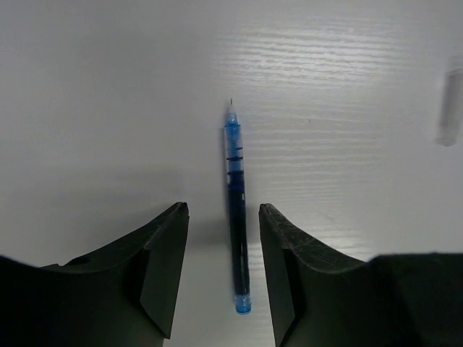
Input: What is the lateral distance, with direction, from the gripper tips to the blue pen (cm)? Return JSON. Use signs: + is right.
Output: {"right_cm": 0.8}
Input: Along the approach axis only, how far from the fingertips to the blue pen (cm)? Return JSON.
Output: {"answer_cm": 0.6}
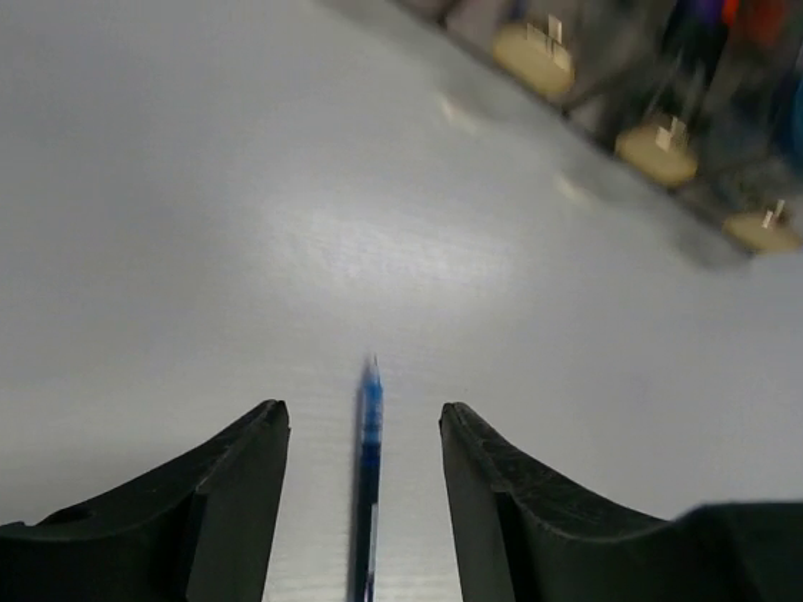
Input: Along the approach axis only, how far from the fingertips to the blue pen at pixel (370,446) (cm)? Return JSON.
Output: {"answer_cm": 4.4}
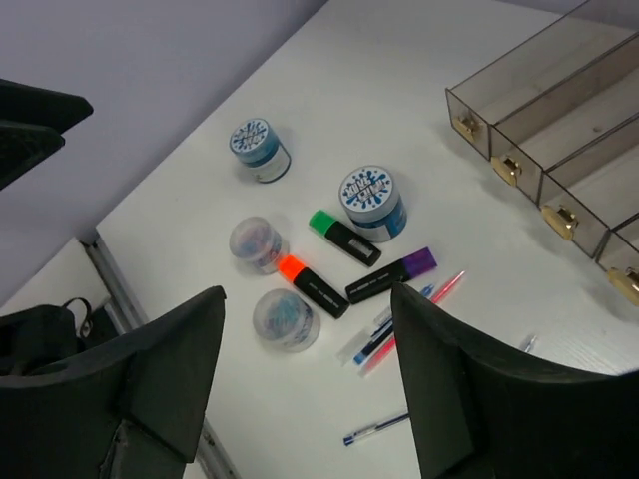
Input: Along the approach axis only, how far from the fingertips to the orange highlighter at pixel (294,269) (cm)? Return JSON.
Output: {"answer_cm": 20.2}
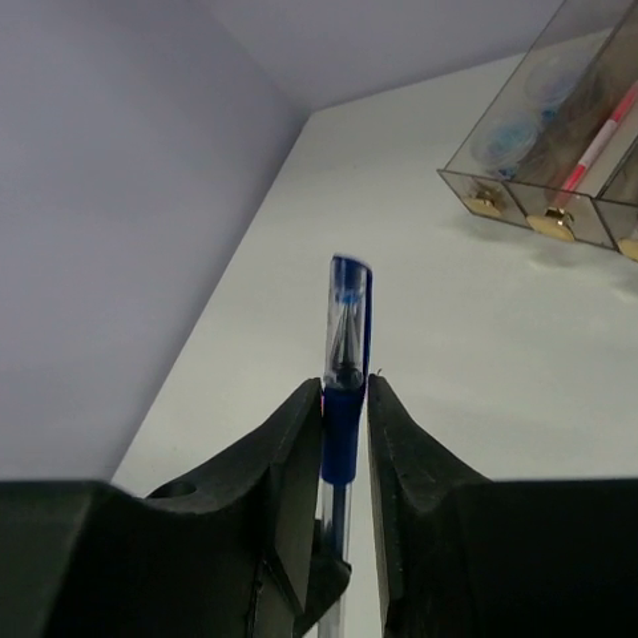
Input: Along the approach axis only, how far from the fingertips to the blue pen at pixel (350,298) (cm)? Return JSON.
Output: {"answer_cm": 1.0}
